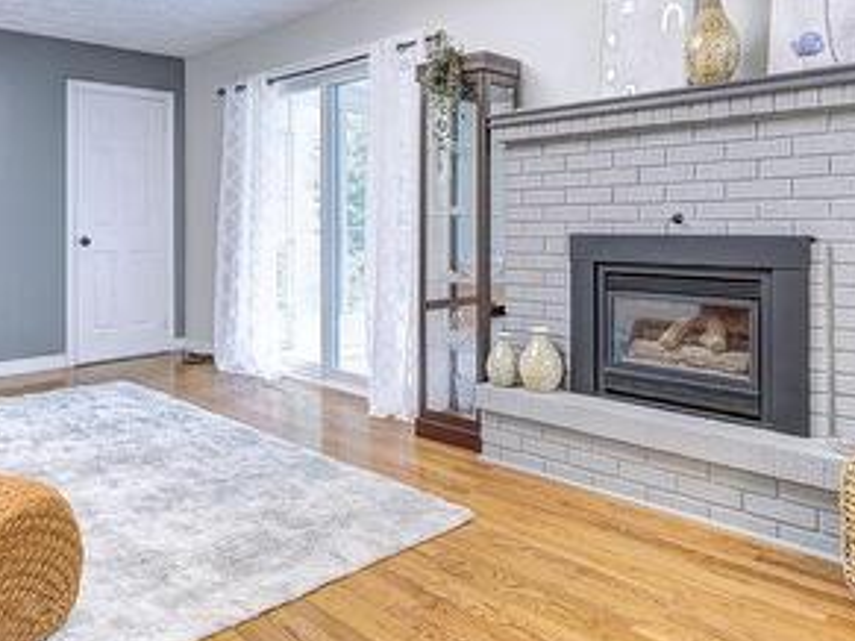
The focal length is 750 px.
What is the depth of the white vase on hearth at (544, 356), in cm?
331.2
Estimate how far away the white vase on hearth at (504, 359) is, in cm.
344.3
